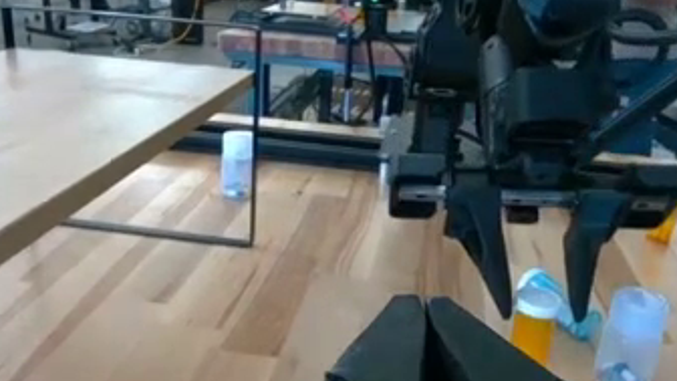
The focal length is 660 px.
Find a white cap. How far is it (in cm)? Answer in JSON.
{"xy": [639, 307], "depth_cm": 37.6}
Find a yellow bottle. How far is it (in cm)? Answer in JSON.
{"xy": [536, 301], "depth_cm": 45.2}
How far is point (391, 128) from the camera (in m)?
0.830
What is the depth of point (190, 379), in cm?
38.2
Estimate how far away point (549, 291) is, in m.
0.474
